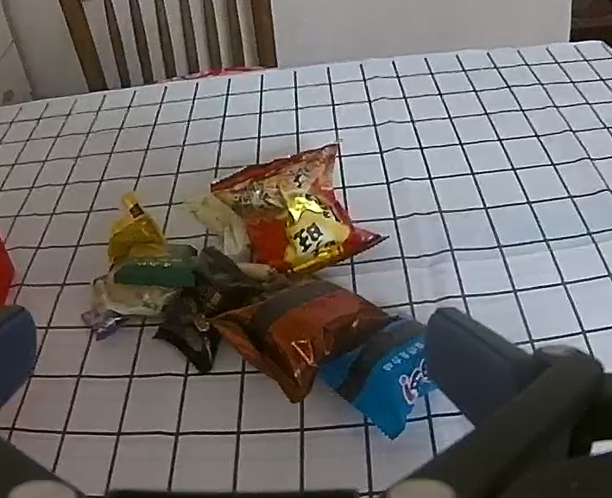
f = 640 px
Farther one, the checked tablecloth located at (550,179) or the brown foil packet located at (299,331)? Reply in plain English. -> When the checked tablecloth located at (550,179) and the brown foil packet located at (299,331) are compared by camera distance, the farther is the checked tablecloth.
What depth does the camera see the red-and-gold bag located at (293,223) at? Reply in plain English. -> In this image, the depth of the red-and-gold bag located at (293,223) is roughly 0.446 meters.
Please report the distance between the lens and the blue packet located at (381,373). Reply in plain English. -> Measured from the camera, the blue packet located at (381,373) is 0.357 meters away.
